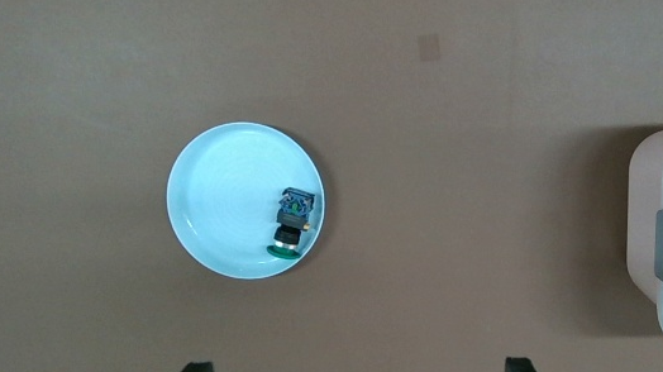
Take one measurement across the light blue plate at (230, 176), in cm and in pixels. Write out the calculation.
Real size ≈ 18.1 cm
Edges: (191, 254), (299, 147)
Size in pixels = √((299 - 191)² + (254 - 147)²) = 152 px
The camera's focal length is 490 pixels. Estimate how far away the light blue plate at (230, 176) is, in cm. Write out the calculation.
Depth = focal length × real size / size in pixels = 490 × 18.1 / 152 = 58.3 cm
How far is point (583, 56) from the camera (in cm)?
55.2
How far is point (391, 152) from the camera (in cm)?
57.2
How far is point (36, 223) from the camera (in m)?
0.59
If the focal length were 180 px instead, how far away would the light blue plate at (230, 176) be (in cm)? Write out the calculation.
Depth = focal length × real size / size in pixels = 180 × 18.1 / 152 = 21.4 cm
